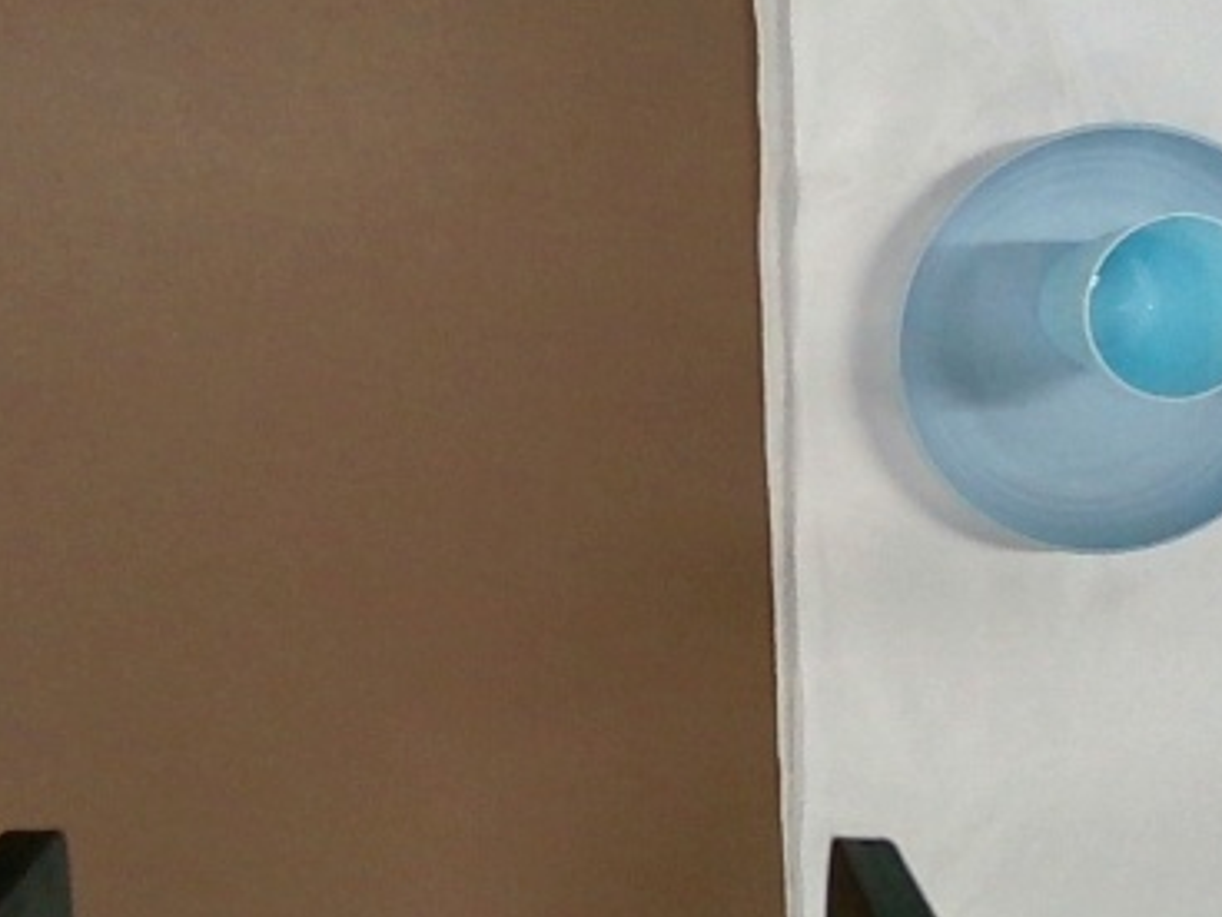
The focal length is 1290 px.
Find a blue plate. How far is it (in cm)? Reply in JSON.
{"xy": [1084, 463], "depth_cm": 61.4}
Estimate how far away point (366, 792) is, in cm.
66.0
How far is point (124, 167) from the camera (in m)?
0.617
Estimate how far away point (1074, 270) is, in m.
0.570
